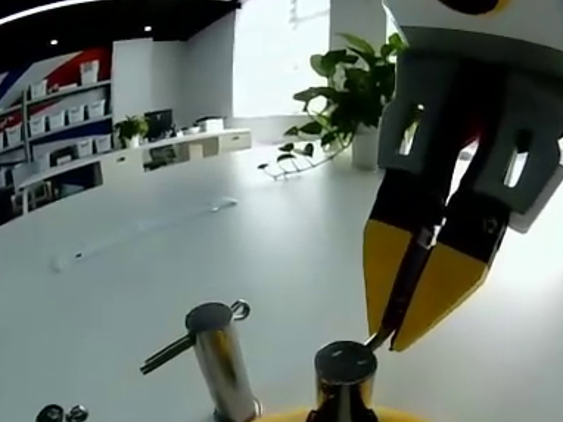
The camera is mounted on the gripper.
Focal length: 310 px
1. Between pixel [90, 114] and pixel [355, 329], which is at greater depth?
A) pixel [355, 329]
B) pixel [90, 114]
B) pixel [90, 114]
2. Which has the larger distance to the camera, pixel [199, 207] or pixel [347, 217]?
A) pixel [199, 207]
B) pixel [347, 217]
A) pixel [199, 207]
3. Please tell me whether pixel [98, 121] or pixel [120, 126] is farther from the camera.
A) pixel [98, 121]
B) pixel [120, 126]
A) pixel [98, 121]
4. Camera distance of pixel [310, 37]?
A) 3.0 m
B) 1.9 m
C) 4.6 m
A) 3.0 m
5. Report the point-to-point distance between pixel [98, 121] and pixel [90, 114]. No need to be exact.
0.2 m
